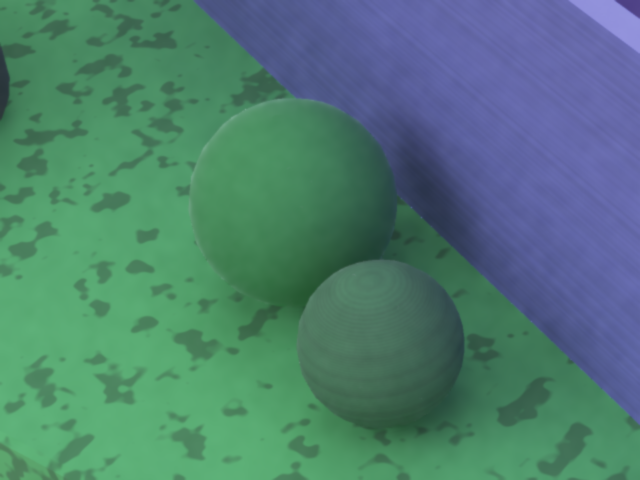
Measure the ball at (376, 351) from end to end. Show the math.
Actual size ~ 4.2 cm
Endpoints: (343, 418), (417, 269)
Size in the image = sqrt((417 - 343)**2 + (418 - 269)**2) = 166 px
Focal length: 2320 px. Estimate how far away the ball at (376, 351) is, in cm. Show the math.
Depth = focal length * actual size / size in the image = 2320 * 4.2 / 166 = 58.7 cm
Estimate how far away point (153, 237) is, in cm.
67.4
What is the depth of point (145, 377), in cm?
62.6
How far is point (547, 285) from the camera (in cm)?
60.1
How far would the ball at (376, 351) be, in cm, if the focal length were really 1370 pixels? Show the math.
Depth = focal length * actual size / size in the image = 1370 * 4.2 / 166 = 34.7 cm
